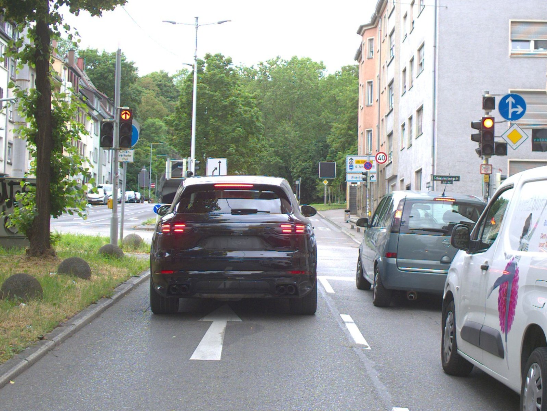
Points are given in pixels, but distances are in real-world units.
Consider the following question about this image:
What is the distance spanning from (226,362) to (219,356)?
0.34 meters

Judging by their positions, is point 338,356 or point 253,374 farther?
point 338,356

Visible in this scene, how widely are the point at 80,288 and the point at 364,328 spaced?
401cm

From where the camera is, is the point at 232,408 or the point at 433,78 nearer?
the point at 232,408

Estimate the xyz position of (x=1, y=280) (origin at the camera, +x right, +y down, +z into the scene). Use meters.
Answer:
(-3.44, 0.94, 14.84)

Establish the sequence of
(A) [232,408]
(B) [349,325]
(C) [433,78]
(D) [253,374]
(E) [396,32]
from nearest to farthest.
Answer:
1. (A) [232,408]
2. (D) [253,374]
3. (B) [349,325]
4. (C) [433,78]
5. (E) [396,32]

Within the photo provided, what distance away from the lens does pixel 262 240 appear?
13160 mm

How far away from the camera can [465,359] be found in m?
9.57

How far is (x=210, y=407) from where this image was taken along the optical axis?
8262 millimetres

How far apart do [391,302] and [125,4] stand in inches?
307

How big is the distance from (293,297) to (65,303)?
2621mm

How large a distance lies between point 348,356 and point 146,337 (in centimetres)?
221

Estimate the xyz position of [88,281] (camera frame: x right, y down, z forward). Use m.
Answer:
(-2.61, 1.05, 16.52)

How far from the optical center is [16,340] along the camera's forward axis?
34.3 feet

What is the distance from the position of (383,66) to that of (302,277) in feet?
202

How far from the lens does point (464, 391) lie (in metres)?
9.38

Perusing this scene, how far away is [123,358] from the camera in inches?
411

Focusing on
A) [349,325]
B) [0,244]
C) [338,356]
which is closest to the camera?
[338,356]

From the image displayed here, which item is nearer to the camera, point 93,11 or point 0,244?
point 0,244

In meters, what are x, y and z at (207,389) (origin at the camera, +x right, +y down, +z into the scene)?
(-0.50, 1.39, 8.95)

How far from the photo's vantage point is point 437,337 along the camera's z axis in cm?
1267

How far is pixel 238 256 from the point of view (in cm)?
1312

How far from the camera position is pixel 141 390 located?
886 centimetres
